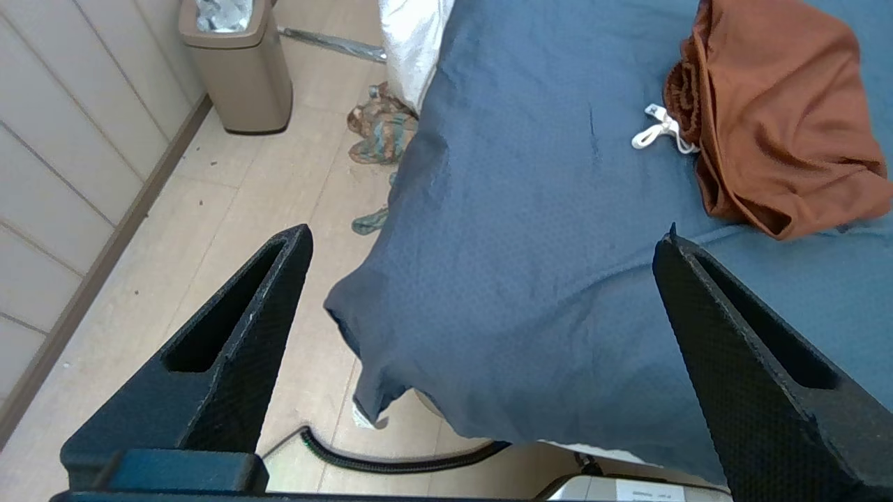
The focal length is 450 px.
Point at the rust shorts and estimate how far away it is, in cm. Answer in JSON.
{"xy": [774, 118], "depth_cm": 45.3}
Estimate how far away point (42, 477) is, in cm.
78.0
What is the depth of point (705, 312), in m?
0.100
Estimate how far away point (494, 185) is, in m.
0.431
